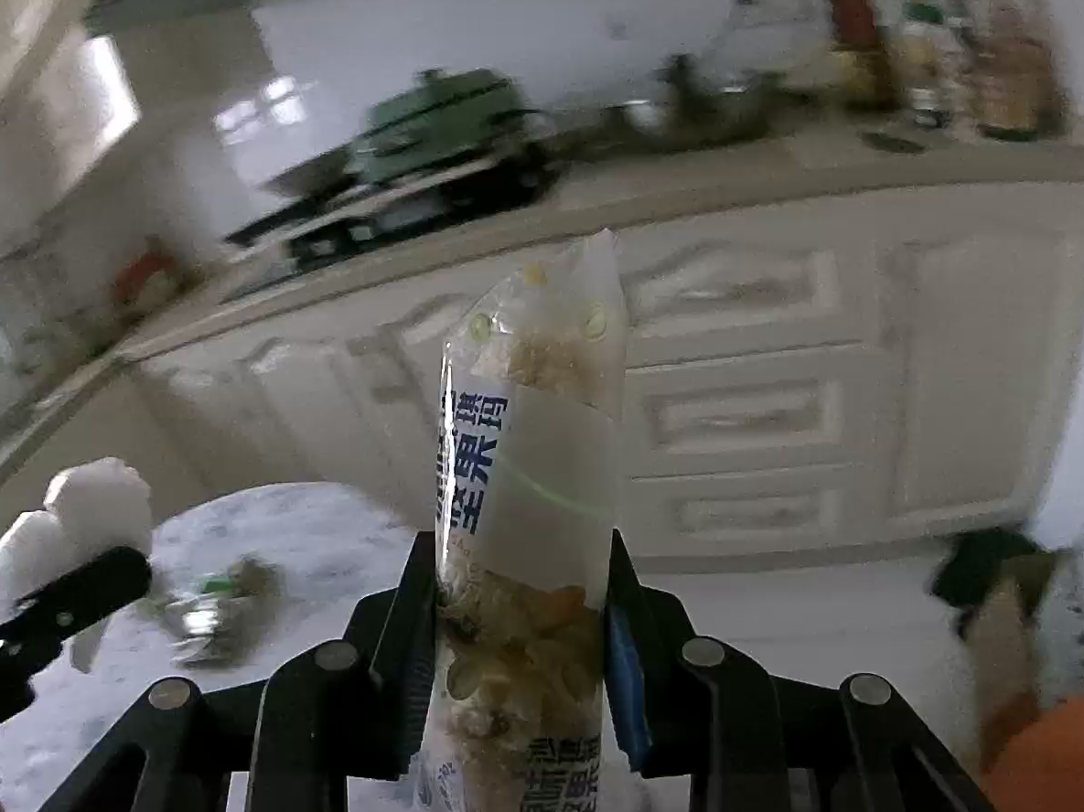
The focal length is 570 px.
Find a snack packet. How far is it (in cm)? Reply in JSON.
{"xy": [507, 776], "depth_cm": 8.3}
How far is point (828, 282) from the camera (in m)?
0.603
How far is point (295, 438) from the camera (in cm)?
109.3
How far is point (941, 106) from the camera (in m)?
0.518
